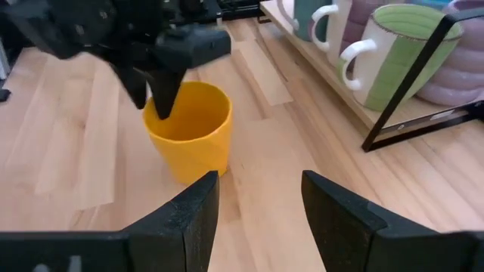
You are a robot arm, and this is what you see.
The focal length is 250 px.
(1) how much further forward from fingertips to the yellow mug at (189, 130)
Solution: 18.8 cm
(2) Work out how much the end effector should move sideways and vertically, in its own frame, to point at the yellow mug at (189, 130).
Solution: left by 7.4 cm, down by 4.3 cm
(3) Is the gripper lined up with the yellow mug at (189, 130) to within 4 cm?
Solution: no
